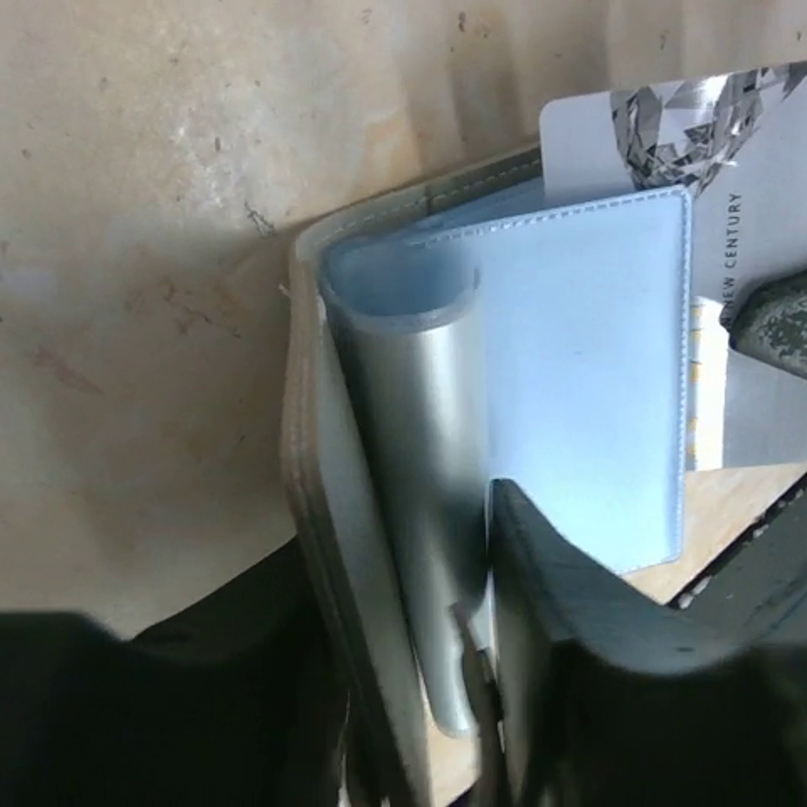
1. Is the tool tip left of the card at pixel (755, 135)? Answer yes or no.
yes
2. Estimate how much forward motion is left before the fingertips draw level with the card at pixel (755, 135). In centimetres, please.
about 2.8 centimetres
